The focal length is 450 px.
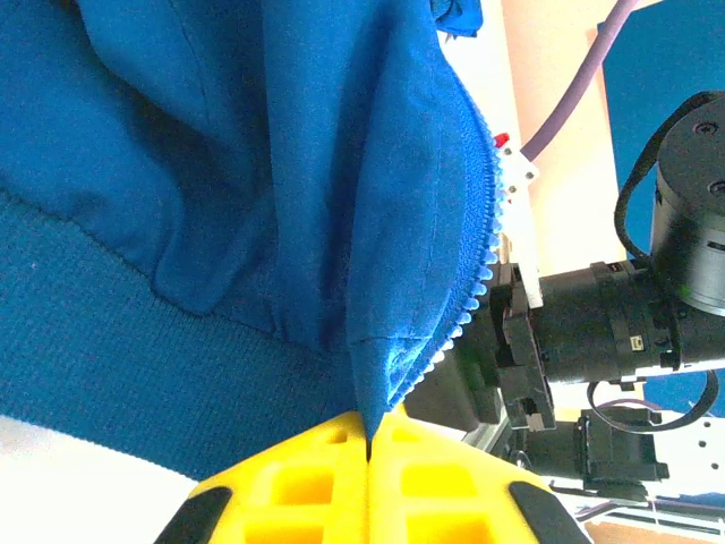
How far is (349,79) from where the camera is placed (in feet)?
0.347

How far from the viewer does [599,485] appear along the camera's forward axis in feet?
1.436

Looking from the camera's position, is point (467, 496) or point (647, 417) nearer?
point (467, 496)

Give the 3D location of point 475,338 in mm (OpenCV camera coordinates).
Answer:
(53, 32, 212)

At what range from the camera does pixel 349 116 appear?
108 mm

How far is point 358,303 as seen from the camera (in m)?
0.097

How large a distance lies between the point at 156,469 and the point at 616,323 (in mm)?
197

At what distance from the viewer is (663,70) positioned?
0.652 m

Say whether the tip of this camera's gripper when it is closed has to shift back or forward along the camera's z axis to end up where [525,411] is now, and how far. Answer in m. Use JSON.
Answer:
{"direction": "forward", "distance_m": 0.110}

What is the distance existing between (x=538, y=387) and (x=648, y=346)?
52 millimetres

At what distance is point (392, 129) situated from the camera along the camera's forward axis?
10.3 centimetres

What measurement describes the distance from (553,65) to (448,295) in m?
0.761

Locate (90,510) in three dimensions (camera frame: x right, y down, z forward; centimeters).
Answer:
(-8.3, 7.3, 13.4)

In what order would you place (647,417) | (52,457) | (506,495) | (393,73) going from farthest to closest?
(647,417) → (52,457) → (393,73) → (506,495)

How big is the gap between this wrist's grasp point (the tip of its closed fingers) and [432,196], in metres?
0.055

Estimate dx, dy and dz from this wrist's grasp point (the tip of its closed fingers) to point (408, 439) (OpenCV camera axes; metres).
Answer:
(0.007, -0.005, -0.013)

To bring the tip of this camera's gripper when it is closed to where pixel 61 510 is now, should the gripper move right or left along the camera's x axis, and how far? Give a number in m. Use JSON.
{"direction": "left", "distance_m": 0.089}

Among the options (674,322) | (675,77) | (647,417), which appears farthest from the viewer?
(675,77)

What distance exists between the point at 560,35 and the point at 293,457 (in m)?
0.825

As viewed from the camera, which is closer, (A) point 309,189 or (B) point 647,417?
(A) point 309,189

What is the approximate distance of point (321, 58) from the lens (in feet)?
0.334

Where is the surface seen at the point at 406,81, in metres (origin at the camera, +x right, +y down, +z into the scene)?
(0.010, -0.044, 0.104)

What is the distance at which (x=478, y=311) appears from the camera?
209 mm

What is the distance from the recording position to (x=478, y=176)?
0.363 feet

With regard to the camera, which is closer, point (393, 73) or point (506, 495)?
point (506, 495)

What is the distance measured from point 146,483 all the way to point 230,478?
0.350 feet

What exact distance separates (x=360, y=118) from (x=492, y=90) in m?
0.560
